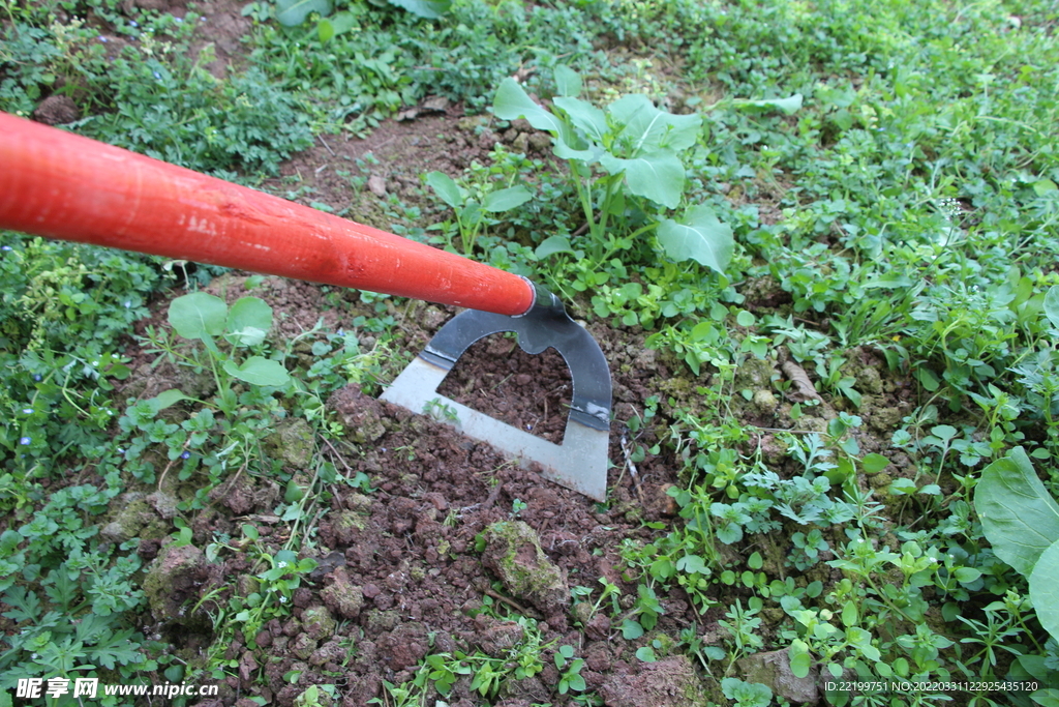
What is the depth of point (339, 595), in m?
0.649
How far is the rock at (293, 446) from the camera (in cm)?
71.4
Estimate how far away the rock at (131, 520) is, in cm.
67.2
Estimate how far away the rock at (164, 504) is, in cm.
68.0
